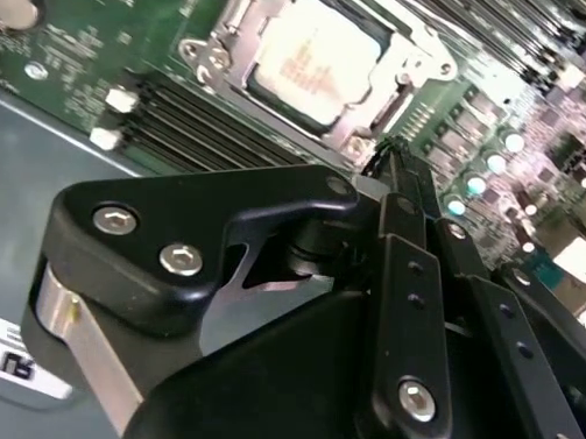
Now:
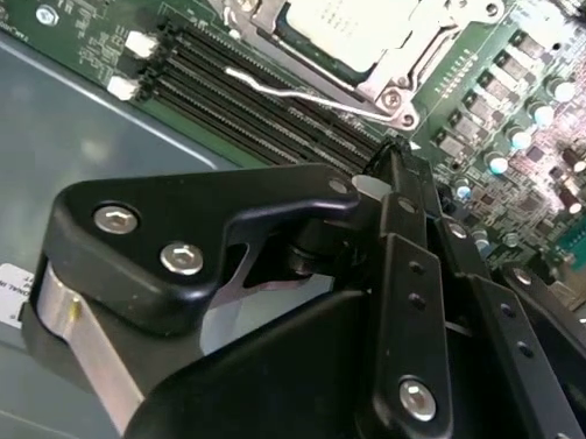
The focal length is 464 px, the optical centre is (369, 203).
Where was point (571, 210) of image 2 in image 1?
[524, 248]
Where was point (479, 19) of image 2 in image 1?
[435, 76]
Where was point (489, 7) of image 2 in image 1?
[444, 66]
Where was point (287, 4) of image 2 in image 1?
[256, 64]
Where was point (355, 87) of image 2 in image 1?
[320, 137]
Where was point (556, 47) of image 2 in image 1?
[506, 101]
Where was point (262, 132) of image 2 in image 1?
hidden
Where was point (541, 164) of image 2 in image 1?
[496, 205]
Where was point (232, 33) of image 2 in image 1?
[206, 88]
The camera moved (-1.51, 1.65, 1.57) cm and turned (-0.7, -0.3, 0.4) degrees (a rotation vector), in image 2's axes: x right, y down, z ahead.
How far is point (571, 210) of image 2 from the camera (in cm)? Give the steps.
In image 1: (524, 248)
Lens distortion: small
Corrected for the turn = (524, 248) rotated by (0.7, 0.3, -0.4) degrees = (527, 241)
Parallax in x = 527 − 571 = -44 px
Pixels from centre = 527 − 369 = 158 px
Depth = (focal length × move right − pixels from centre × move ahead) / parallax = (464 × (-1.51) − 158 × 1.57) / (-44) = (-700.64 − 248.06) / (-44) = -948.7 / (-44) = 21.6 cm
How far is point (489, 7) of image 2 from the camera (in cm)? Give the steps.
In image 1: (444, 66)
Lens distortion: small
Corrected for the turn = (444, 66) rotated by (0.7, 0.3, -0.4) degrees = (446, 59)
Parallax in y = 59 − 7 = 52 px
Pixels from centre = 59 − 203 = -144 px
Depth = (focal length × move down − pixels from centre × move ahead) / parallax = (464 × 1.65 − (-144) × 1.57) / 52 = (765.6 − (-226.08)) / 52 = 991.68 / 52 = 19.1 cm
